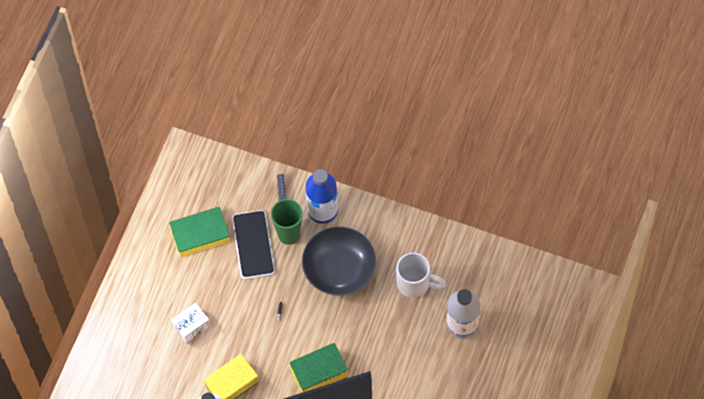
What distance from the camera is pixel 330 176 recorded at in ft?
15.362

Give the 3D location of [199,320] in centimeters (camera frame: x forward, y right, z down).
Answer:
(465.5, -31.1, 24.7)

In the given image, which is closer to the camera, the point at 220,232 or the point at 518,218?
the point at 220,232

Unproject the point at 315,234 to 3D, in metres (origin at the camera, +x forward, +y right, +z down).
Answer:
(4.728, -0.077, 0.073)

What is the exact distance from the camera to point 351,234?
186.64 inches

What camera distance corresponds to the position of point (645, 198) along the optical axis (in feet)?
17.906

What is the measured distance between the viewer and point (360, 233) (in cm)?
472.7

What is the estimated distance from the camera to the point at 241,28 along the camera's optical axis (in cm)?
566.8

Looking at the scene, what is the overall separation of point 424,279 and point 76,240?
0.952 m

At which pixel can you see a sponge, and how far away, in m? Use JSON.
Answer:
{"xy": [232, 379], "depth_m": 4.604}

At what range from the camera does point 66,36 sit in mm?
4629

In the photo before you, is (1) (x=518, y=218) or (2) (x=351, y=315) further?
(1) (x=518, y=218)

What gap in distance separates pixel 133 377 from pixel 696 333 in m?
1.415

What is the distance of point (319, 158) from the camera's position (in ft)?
18.105

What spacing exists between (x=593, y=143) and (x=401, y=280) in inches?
40.94

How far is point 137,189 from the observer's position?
5494 mm

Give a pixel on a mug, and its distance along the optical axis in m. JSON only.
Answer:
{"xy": [415, 275], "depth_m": 4.724}

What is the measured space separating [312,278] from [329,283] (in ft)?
0.123
